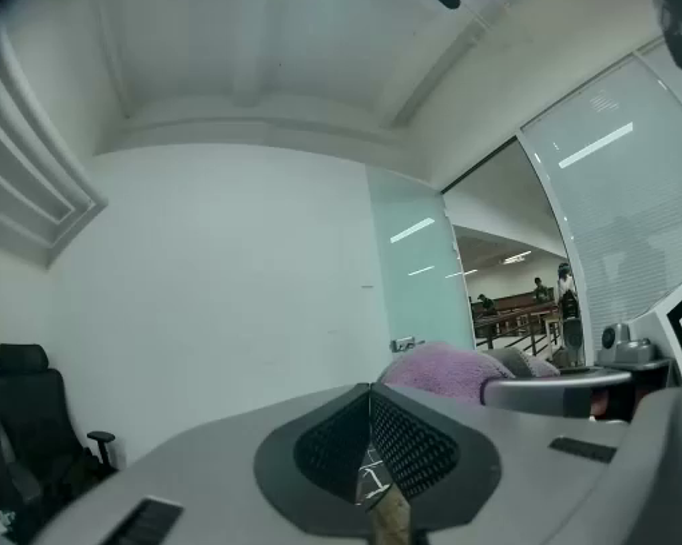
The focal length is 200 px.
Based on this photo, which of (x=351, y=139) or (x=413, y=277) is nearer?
(x=413, y=277)

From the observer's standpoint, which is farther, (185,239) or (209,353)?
(185,239)

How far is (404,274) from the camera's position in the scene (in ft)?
4.648

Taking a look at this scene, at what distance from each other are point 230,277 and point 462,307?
1691mm

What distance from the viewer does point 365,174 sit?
1588 millimetres

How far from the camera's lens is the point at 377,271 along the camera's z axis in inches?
54.34

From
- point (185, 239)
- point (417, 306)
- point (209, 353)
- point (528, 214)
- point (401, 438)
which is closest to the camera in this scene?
point (401, 438)

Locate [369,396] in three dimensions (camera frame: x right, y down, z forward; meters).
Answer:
(0.014, 0.064, 0.093)

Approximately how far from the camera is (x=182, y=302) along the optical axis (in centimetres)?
99.5

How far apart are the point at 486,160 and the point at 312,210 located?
5.281 ft

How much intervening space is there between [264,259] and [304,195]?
1.747ft

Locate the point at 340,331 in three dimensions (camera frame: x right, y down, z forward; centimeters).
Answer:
(-0.9, 36.3, 119.9)

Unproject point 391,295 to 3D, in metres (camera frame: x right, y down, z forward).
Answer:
(0.343, 0.160, 1.347)

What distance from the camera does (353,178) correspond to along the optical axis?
1544 millimetres

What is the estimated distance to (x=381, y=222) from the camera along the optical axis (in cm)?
149.1

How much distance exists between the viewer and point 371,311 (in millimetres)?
1288

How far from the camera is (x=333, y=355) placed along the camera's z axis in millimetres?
1146

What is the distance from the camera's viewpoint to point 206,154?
125.0cm

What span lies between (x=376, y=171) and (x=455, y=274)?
1.110 m

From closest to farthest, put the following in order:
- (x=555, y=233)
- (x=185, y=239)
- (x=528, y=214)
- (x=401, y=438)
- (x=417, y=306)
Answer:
(x=401, y=438) → (x=185, y=239) → (x=417, y=306) → (x=555, y=233) → (x=528, y=214)

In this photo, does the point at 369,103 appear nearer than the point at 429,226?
No

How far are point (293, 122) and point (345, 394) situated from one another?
7.100 ft

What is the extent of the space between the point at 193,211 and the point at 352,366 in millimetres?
1378
